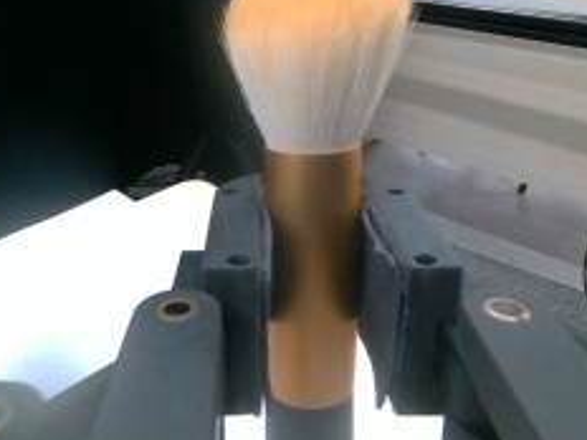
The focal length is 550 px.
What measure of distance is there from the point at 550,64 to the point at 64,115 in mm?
1068

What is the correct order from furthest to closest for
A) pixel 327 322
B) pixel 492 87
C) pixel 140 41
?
pixel 492 87 → pixel 140 41 → pixel 327 322

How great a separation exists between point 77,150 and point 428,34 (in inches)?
35.94

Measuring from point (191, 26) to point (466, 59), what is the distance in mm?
686

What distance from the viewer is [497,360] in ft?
0.209

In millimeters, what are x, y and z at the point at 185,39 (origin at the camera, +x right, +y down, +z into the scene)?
(-258, -433, 1281)

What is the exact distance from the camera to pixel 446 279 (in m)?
0.077

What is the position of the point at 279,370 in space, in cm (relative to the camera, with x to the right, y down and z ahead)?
(-0.3, 2.9, 10.7)

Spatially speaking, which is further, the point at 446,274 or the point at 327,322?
the point at 327,322

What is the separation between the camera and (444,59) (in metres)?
1.418

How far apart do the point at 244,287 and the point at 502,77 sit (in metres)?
1.404

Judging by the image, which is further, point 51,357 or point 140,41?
point 140,41

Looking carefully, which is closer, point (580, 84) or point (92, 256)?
point (92, 256)

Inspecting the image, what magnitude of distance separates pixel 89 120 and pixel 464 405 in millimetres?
1185

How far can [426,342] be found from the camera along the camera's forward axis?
0.263ft

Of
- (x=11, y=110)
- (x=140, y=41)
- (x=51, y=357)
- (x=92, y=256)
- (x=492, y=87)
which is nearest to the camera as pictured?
(x=51, y=357)

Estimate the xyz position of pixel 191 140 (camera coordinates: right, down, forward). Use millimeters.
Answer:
(-265, -206, 1395)

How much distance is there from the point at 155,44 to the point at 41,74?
0.283 meters

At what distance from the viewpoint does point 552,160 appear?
1.346 metres

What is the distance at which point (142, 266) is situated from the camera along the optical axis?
463 millimetres

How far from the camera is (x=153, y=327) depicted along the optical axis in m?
0.068

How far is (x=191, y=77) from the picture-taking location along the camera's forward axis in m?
1.329

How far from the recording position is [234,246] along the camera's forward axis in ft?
0.269
